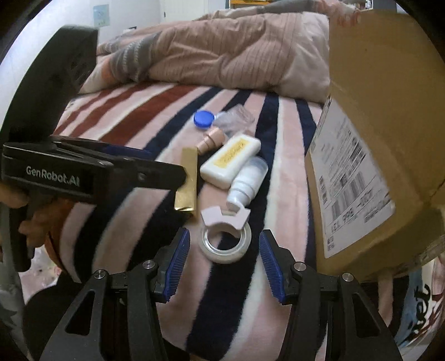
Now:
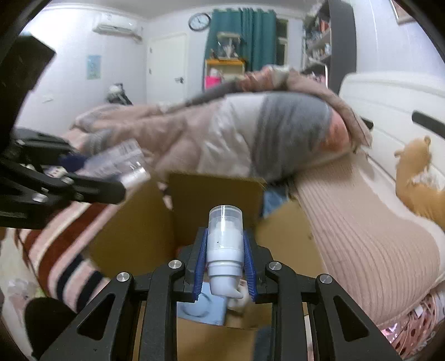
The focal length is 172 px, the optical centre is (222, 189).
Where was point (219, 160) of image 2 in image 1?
[313, 66]
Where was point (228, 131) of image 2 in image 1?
[320, 40]
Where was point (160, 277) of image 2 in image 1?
on the gripper
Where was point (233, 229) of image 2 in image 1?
moved
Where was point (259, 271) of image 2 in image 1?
on the gripper
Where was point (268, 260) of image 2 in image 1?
on the gripper
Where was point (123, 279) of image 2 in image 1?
on the gripper
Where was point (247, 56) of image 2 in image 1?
out of view
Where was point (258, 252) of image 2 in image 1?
on the gripper
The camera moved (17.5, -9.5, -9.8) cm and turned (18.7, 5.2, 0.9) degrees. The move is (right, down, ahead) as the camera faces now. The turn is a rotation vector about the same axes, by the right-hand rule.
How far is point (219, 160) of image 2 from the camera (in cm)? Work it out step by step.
In image 1: (313, 66)
Lens distortion: too large to triangulate
Depth ~ 45.5 cm
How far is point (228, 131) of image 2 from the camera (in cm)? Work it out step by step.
In image 1: (320, 40)
Lens distortion: too large to triangulate
Depth ~ 43.9 cm
